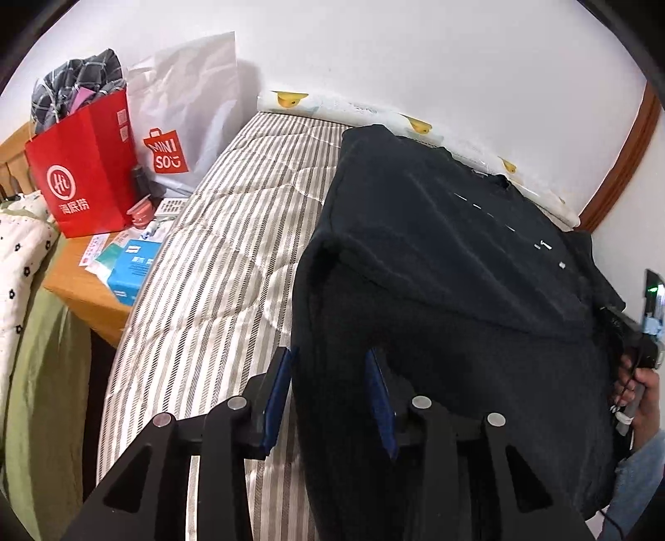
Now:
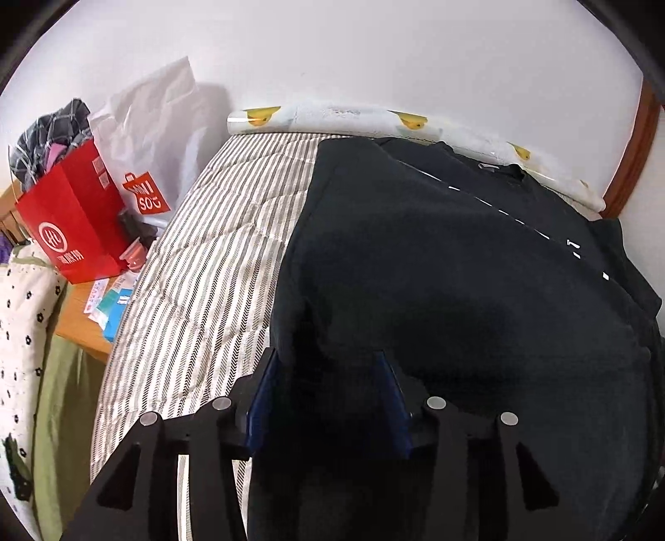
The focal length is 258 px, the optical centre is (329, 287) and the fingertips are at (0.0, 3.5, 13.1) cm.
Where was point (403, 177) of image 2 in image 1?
[416, 169]
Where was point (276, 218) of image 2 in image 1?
[312, 183]
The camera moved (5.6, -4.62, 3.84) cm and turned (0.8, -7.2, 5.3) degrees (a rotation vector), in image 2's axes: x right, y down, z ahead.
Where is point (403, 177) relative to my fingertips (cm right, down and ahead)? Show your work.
Match in image 1: (416, 169)
Lens distortion: too large to triangulate
Depth ≈ 24.1 cm
Right of the camera ≈ 7.6 cm
Down from the camera ≈ -11.3 cm
Offset = (right, down, depth) - fingertips = (7.6, -11.3, 24.1) - (0.0, 3.5, 13.1) = (7.6, -14.8, 11.0) cm
Would closing now pinch that exact spot? no
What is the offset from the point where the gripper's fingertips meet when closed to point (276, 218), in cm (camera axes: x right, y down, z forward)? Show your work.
Match in image 1: (312, 183)
Lens distortion: small
Without the rotation = (312, 183) rotated by (-0.8, 7.2, -5.3) degrees = (335, 188)
Shift in x = 335 - 276 = 59 px
Pixels from centre = 335 - 329 = 6 px
Depth = (focal length × move right - pixels from centre × move ahead) / shift = (258 × 5.6 - 6 × 3.84) / 59 = (1444.8 - 23.04) / 59 = 1421.76 / 59 = 24.1 cm
Right of the camera ≈ -5.2 cm
Down from the camera ≈ -6.6 cm
Offset = (right, down, depth) - fingertips = (-5.2, -6.6, 24.1) - (0.0, 3.5, 13.1) = (-5.2, -10.1, 11.0) cm
Would closing now pinch that exact spot? no
